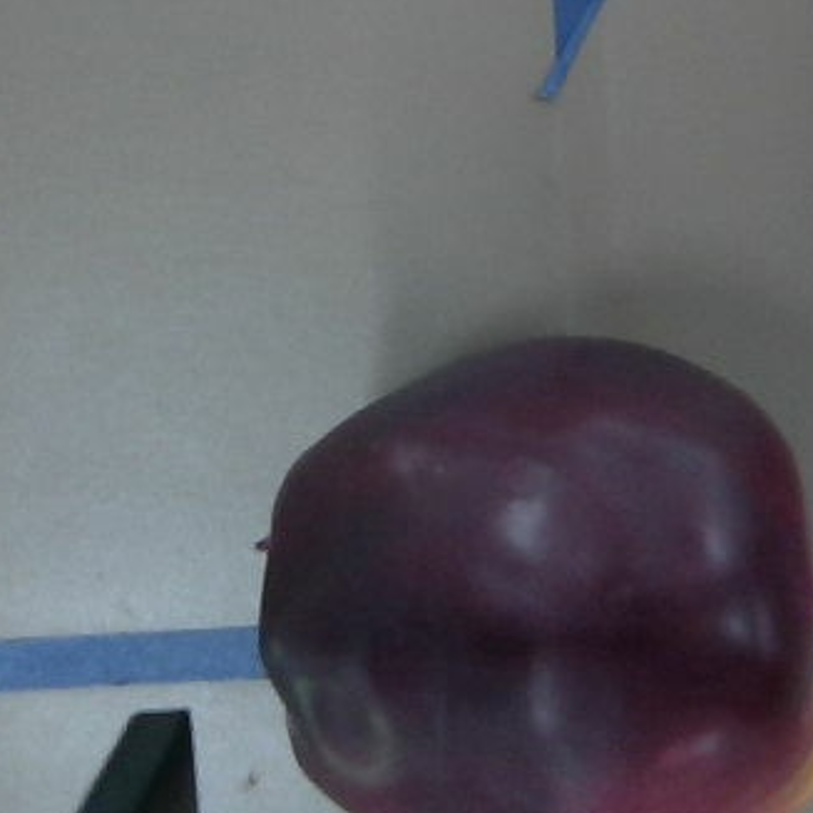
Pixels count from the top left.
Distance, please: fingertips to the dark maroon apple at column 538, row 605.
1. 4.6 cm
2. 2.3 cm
2
